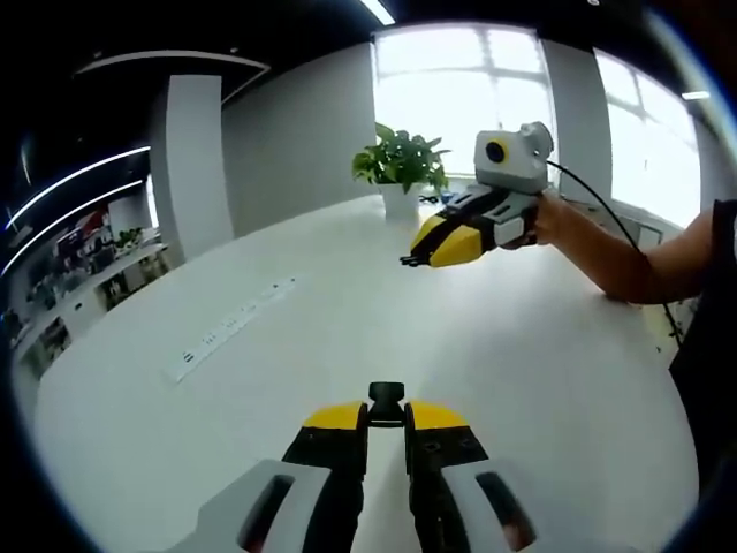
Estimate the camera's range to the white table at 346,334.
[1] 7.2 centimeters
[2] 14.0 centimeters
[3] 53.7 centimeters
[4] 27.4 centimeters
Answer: 4
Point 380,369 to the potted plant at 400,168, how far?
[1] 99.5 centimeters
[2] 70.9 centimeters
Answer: 2
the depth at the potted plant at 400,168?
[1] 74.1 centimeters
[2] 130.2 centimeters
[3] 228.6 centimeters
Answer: 1
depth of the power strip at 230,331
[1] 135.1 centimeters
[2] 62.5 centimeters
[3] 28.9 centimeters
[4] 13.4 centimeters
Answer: 3
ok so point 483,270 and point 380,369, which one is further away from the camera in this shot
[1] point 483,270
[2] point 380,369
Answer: 1
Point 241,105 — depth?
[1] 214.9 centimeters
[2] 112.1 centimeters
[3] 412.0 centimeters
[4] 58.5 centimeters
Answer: 1
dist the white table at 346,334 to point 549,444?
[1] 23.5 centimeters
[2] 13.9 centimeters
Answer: 1
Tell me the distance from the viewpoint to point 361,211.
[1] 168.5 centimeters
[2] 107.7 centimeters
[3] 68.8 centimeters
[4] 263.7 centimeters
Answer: 2
